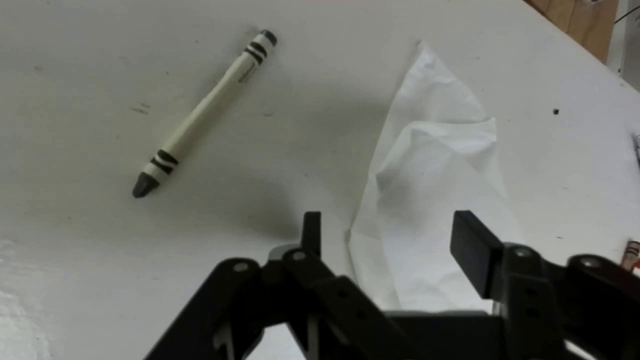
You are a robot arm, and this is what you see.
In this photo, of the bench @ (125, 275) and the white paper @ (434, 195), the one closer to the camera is the bench.
